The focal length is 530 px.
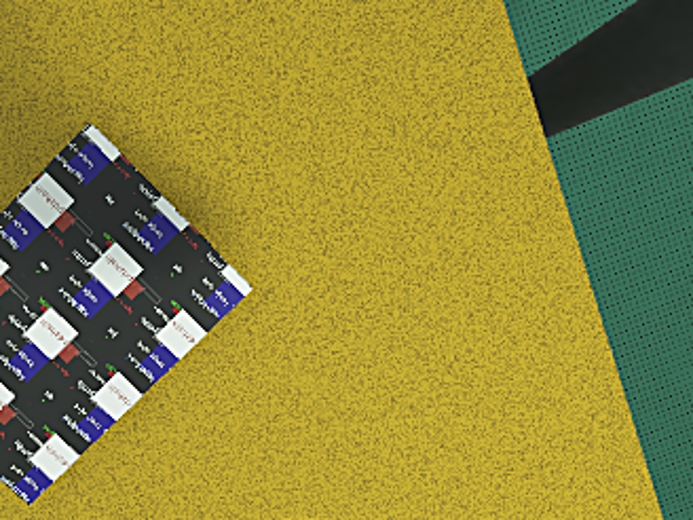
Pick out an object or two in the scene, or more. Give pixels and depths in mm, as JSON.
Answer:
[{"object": "book", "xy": [58, 316], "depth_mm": 372}]

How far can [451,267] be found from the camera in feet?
1.37

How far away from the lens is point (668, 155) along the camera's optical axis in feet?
4.35

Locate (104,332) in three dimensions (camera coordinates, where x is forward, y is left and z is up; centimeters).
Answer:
(37.6, 18.0, -5.4)

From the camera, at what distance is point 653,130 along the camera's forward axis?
1.32 m

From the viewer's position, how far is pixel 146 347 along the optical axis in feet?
1.25

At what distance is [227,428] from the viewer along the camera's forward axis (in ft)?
1.31

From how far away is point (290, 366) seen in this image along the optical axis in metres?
0.40

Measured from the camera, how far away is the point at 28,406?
1.213 feet

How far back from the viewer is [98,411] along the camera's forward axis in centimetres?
37.6

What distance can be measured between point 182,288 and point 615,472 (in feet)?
1.23

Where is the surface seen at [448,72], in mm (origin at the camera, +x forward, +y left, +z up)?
(414, -73, 134)
